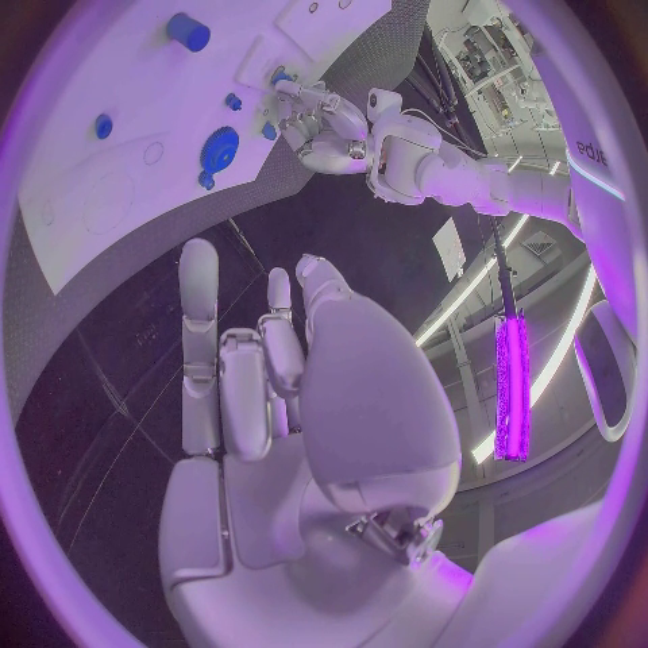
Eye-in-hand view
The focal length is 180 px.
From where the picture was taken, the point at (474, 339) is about 222.4 centimetres away.
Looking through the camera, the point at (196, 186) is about 21.8 centimetres away.
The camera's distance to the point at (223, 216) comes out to 37.9 centimetres.
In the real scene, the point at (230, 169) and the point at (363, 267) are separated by 90.9 centimetres, point to point.
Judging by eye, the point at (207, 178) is 20.9 centimetres from the camera.
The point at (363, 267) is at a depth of 105.6 centimetres.
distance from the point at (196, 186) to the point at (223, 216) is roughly 16.9 centimetres
